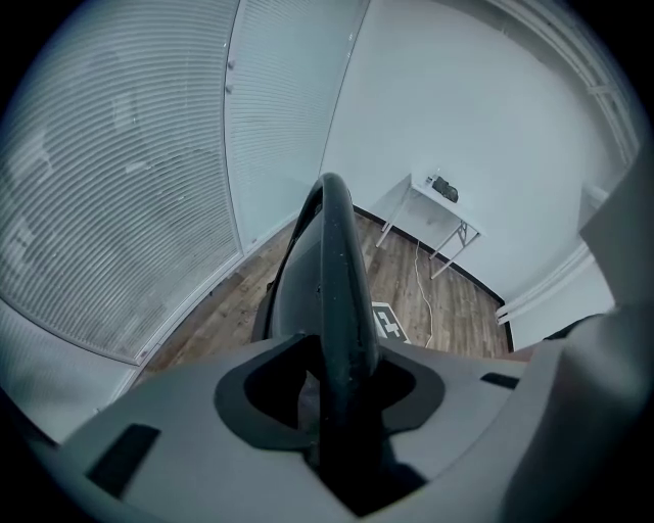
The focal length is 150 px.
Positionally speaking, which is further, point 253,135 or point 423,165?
point 423,165

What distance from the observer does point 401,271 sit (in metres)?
1.525

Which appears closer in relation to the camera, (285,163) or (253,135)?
(253,135)

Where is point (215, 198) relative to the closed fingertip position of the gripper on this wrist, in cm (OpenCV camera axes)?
(-60.7, -38.5, 58.2)

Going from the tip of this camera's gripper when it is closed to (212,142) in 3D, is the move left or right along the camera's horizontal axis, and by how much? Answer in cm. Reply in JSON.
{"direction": "left", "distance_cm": 52.0}

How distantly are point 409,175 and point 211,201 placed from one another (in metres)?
1.764

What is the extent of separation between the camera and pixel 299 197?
1.512 metres

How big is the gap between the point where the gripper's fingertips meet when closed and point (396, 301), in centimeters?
136.0

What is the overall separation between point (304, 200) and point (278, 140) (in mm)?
825

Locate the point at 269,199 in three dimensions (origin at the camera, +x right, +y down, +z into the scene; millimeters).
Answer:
(-439, -465, 1099)

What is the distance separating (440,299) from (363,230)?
1.185 m

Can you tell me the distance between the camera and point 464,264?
67.04 inches

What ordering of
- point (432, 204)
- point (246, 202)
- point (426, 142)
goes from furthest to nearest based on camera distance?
point (432, 204)
point (426, 142)
point (246, 202)

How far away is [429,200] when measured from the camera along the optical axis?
1.473m

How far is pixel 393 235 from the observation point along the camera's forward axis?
6.143 ft

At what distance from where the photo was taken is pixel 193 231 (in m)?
0.667

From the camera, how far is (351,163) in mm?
1581

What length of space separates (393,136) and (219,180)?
1.570m

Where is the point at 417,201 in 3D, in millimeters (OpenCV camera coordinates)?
(1034, -667, 1545)

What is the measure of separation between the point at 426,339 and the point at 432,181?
1.302 metres

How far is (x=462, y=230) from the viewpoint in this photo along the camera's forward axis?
1.335 metres

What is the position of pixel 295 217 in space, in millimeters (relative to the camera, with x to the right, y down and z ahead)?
(-332, -469, 1620)

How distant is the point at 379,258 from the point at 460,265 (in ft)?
4.334

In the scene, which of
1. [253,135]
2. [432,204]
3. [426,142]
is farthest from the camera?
[432,204]

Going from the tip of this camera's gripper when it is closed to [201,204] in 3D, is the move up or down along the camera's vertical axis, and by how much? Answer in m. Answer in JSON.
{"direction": "up", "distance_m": 0.338}

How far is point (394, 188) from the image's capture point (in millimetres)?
1570

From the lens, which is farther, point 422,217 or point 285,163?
point 422,217
